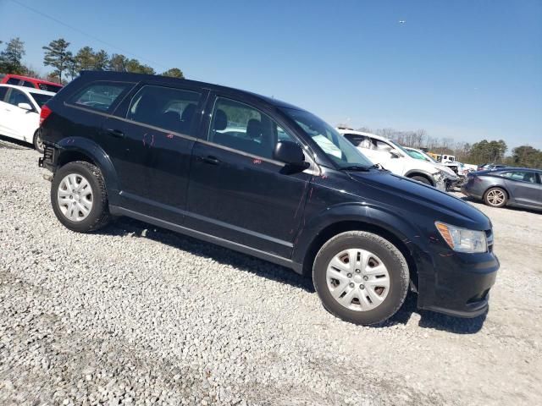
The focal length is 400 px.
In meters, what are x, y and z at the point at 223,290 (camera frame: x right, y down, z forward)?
(-0.46, 0.83, 3.79)

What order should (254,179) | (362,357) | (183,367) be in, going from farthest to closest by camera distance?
1. (254,179)
2. (362,357)
3. (183,367)

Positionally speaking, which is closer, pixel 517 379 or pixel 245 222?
pixel 517 379

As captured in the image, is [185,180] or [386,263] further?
[185,180]

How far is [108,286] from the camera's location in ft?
11.5

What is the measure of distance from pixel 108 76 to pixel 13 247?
216 cm

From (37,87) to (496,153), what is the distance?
5898 cm

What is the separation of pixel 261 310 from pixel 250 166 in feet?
4.39

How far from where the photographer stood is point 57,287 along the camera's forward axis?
3338mm

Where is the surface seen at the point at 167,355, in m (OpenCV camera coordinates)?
(-0.69, 1.02, 2.67)

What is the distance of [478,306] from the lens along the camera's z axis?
11.2 feet

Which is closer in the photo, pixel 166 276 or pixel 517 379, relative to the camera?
pixel 517 379

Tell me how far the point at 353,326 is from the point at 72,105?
13.1 feet

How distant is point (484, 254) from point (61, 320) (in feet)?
11.2

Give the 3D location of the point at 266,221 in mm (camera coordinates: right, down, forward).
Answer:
(-44, 171, 3744)

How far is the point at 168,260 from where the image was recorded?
4297mm

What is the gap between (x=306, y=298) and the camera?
3.92m

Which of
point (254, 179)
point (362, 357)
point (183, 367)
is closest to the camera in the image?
point (183, 367)

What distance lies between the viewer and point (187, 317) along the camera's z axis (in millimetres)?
3189

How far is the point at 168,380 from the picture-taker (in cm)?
243

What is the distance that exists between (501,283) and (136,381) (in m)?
4.67

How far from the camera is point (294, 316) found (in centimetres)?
353

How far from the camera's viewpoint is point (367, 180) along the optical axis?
3621mm
